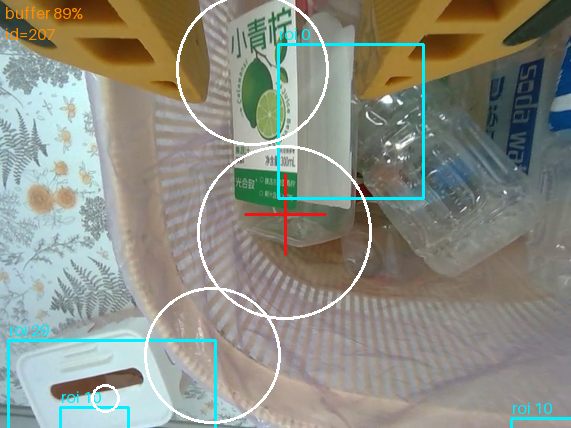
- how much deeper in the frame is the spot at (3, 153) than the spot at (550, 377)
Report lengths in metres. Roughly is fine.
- 0.34 m, approximately.
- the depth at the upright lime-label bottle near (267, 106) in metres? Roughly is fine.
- The depth is 0.17 m.
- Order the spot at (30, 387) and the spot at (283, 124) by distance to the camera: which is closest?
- The spot at (283, 124) is closer.
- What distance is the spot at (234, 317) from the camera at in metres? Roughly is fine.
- Its depth is about 0.16 m.
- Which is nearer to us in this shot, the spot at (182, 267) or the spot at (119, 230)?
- It looks like the spot at (119, 230) is nearer.
